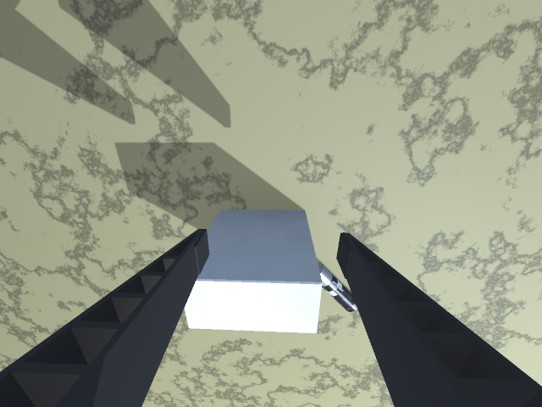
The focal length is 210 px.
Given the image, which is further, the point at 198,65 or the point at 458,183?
the point at 458,183

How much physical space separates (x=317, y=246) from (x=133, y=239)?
0.659ft

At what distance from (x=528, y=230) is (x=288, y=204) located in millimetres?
236

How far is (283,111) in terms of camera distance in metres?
0.178

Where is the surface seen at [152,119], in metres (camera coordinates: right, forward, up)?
(-0.102, 0.185, 0.073)

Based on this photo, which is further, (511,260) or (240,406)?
(240,406)

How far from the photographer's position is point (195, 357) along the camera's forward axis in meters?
0.311

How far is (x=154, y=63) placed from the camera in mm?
169

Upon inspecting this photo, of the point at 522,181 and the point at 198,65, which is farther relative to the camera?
the point at 522,181

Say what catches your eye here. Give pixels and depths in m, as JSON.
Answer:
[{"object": "box", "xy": [257, 274], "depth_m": 0.128}, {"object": "battery", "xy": [337, 289], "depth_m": 0.227}]

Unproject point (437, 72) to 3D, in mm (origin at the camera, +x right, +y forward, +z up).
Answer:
(127, 162, 100)

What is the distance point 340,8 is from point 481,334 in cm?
38.6

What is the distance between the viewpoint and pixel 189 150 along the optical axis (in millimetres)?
194

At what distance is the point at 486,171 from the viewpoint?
0.621 feet

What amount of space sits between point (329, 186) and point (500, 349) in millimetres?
324

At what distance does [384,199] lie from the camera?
204mm

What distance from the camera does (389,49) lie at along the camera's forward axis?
0.519 feet

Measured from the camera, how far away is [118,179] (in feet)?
0.684
